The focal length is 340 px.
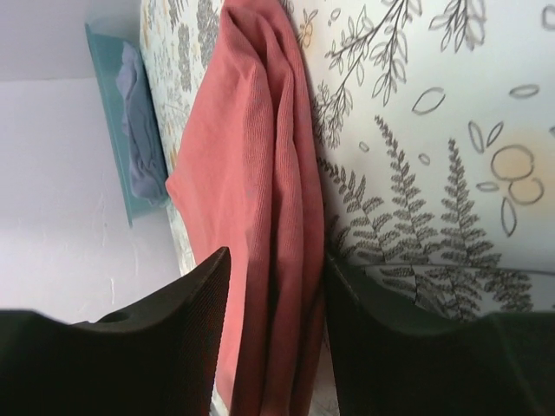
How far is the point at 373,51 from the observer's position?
0.10m

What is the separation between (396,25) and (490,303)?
78 mm

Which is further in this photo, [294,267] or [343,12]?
[294,267]

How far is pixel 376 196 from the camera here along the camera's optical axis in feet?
0.38

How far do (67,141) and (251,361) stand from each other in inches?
30.10

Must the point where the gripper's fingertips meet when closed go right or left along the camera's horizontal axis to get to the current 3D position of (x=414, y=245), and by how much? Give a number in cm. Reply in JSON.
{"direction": "right", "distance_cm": 4.3}

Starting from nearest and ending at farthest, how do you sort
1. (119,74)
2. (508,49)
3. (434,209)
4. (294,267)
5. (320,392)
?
(508,49) → (434,209) → (294,267) → (320,392) → (119,74)

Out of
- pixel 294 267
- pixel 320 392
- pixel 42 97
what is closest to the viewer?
pixel 294 267

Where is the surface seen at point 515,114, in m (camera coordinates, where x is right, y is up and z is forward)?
(0.050, 0.020, 0.071)

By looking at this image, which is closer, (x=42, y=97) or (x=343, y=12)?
(x=343, y=12)

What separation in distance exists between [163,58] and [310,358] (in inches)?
15.87

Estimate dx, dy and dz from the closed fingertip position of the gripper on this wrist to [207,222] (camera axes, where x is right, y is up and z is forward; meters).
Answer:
(-0.051, 0.011, 0.106)

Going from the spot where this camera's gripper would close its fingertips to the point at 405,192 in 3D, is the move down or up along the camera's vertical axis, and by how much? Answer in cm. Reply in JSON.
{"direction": "up", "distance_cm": 2.5}

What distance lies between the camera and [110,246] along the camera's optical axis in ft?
2.43

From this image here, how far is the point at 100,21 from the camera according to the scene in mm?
566

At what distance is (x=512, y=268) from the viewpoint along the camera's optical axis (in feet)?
0.25

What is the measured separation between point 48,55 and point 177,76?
0.44m

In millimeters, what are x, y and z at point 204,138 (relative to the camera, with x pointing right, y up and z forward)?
(-46, 46, 211)

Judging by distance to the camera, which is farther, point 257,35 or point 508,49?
point 257,35

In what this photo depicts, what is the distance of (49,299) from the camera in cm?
69.1

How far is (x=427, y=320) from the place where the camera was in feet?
0.24

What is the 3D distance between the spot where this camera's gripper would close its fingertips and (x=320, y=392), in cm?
9.3

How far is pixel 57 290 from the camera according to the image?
2.287 ft

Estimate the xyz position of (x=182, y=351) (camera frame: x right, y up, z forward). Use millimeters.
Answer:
(-22, -32, 77)

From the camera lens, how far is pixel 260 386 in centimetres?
14.0

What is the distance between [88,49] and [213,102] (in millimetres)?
623

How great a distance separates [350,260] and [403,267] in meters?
0.03
